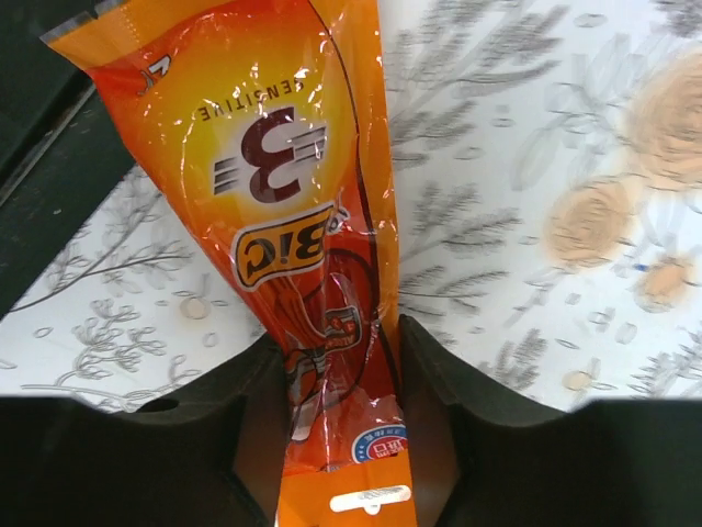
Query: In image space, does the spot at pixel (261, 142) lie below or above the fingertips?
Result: In the picture, the spot at pixel (261, 142) is above the fingertips.
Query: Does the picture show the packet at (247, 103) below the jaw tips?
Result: No.
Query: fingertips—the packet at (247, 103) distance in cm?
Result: Estimated at 7.9 cm.
